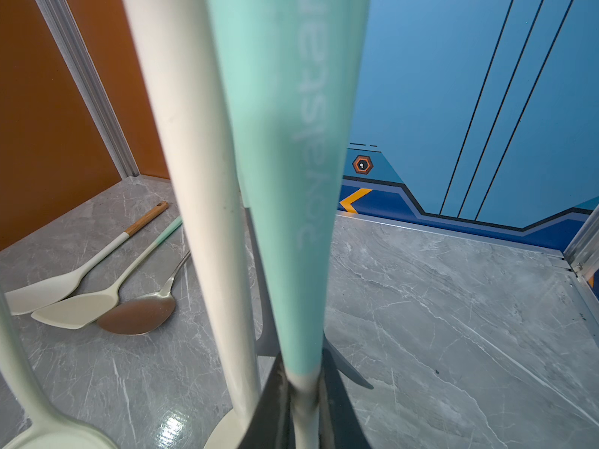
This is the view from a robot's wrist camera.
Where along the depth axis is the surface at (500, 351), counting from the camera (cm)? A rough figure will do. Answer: 36
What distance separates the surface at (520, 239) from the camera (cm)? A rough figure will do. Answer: 55
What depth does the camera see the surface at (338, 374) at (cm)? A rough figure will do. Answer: 8
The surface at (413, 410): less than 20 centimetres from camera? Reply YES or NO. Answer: NO.
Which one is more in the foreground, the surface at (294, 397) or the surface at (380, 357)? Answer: surface at (294, 397)
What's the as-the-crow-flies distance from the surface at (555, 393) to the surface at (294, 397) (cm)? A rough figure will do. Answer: 44
